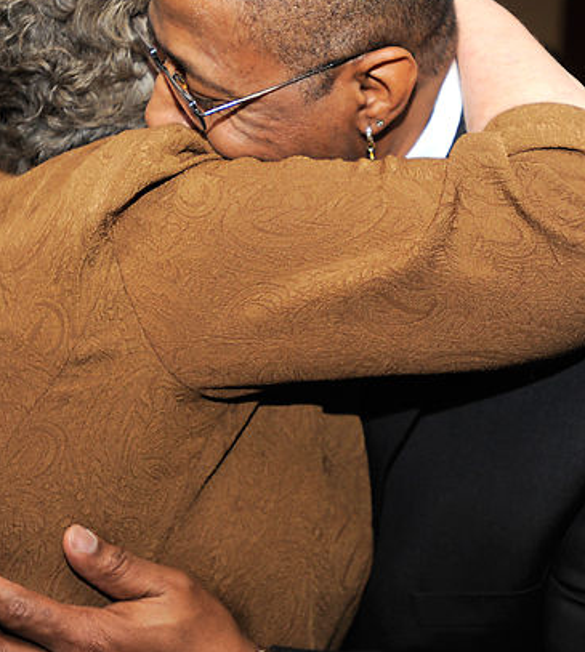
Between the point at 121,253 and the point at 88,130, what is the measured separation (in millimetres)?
277

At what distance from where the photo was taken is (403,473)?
1247 millimetres

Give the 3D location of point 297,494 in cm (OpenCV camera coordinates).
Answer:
(0, 18, 117)

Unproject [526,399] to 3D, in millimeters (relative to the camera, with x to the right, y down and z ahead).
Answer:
(255, 80, 1192)

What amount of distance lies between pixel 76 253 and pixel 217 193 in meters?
0.14

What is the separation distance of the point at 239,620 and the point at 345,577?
5.1 inches

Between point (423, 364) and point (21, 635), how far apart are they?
50 centimetres

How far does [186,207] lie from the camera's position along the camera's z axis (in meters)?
1.00

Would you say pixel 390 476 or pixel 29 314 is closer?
pixel 29 314

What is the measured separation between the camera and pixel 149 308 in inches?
39.2

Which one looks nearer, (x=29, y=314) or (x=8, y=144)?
(x=29, y=314)

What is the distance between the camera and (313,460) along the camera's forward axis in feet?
3.93

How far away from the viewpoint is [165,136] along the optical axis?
1.03 m

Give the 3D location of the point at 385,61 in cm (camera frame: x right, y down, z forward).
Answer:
(10, -28, 112)

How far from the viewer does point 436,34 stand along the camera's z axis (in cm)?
120

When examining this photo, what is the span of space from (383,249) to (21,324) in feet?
1.15

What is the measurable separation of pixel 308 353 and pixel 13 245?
30 cm

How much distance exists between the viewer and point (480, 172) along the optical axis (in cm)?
101

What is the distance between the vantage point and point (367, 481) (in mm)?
1275

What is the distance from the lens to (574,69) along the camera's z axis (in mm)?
8527
